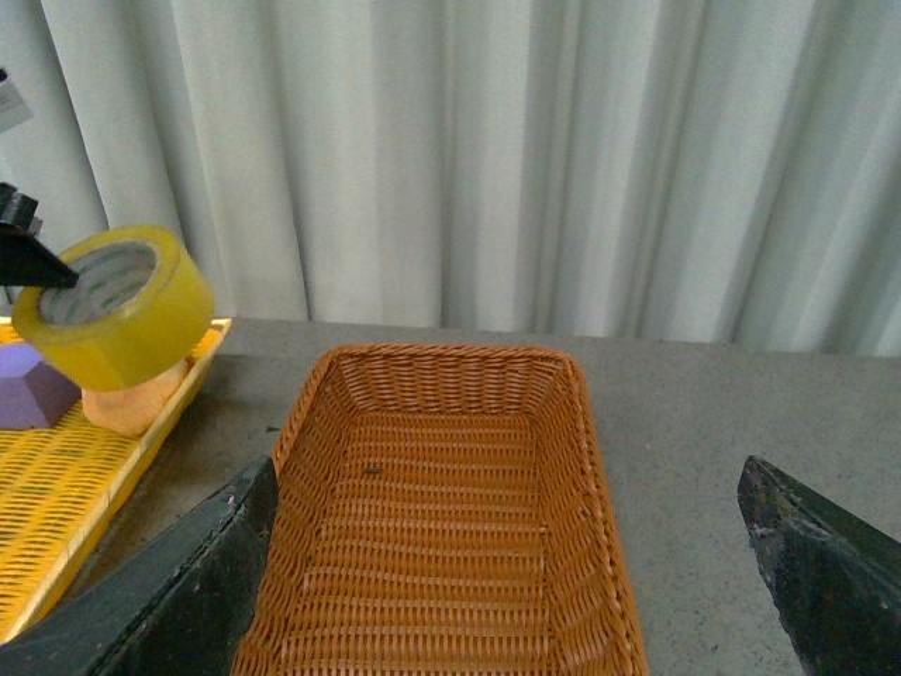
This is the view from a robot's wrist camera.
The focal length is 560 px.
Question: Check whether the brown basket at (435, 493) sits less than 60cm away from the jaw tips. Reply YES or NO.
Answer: YES.

